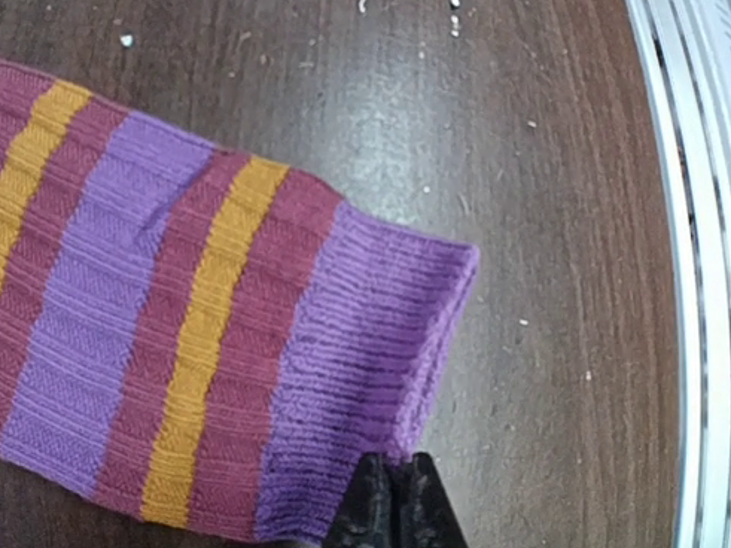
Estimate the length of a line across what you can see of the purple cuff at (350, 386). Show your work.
Physical span ≈ 3.3 cm
Opposite edges: (281, 363), (427, 412)
Span in pixels = sqrt((427 - 281)^2 + (412 - 363)^2) = 154 px
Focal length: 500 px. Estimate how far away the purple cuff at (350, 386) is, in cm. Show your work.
Distance = focal length * physical span / span in pixels = 500 * 3.3 / 154 = 10.7 cm
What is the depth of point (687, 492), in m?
0.16
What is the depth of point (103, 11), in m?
0.11
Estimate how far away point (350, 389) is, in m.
0.10
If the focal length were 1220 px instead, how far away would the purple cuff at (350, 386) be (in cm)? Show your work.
Distance = focal length * physical span / span in pixels = 1220 * 3.3 / 154 = 26.1 cm
